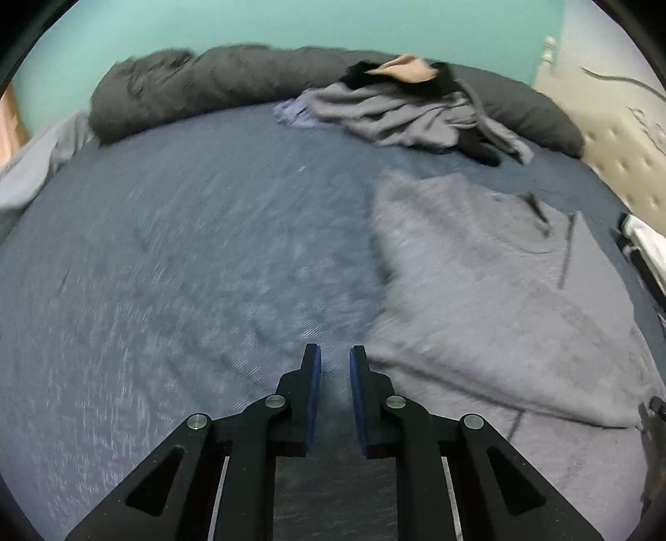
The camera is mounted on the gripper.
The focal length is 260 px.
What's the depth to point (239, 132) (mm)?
411 mm
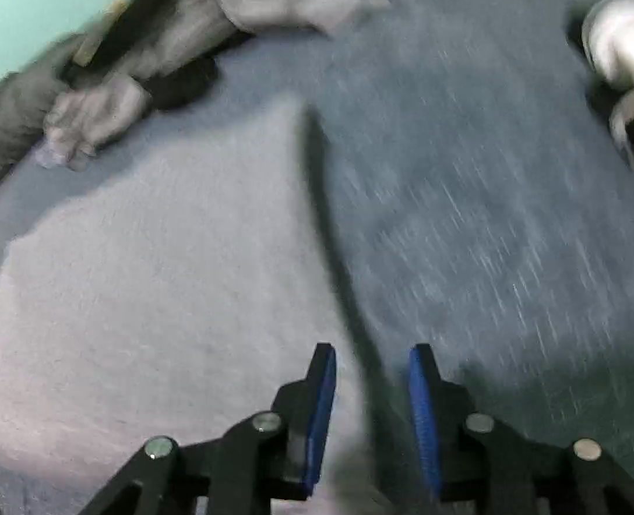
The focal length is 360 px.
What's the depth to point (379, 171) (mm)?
246 mm
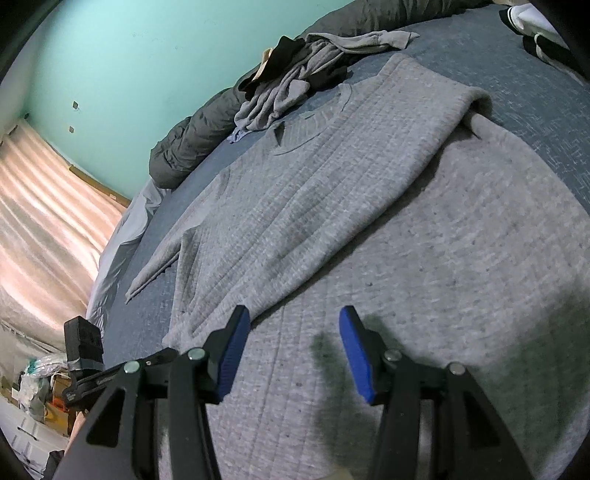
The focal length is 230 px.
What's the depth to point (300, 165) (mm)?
257 mm
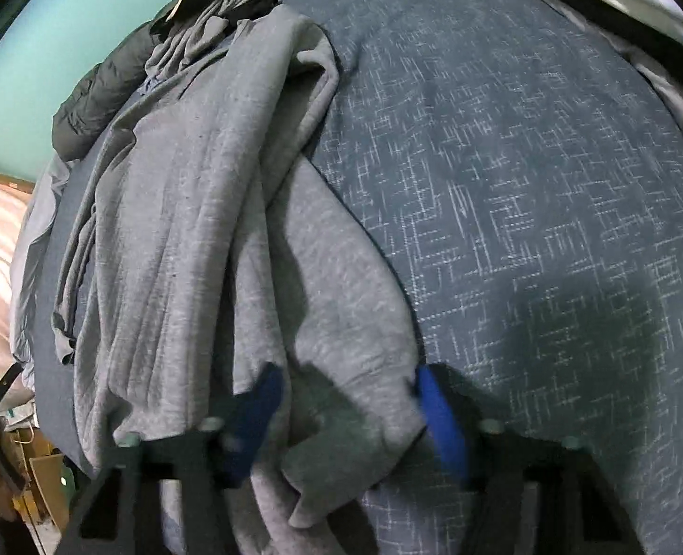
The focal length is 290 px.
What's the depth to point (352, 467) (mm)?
100 mm
